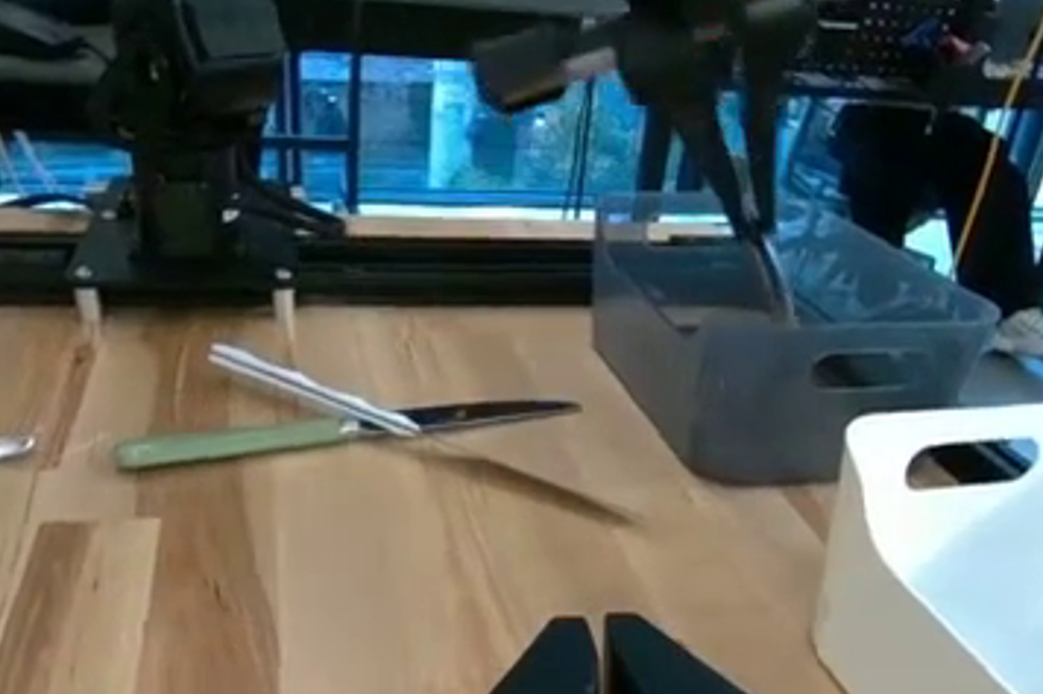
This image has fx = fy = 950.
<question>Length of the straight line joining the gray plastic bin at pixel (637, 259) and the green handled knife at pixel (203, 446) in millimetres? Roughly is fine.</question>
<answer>262</answer>
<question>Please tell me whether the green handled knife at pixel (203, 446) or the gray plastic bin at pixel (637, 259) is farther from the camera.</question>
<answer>gray plastic bin</answer>
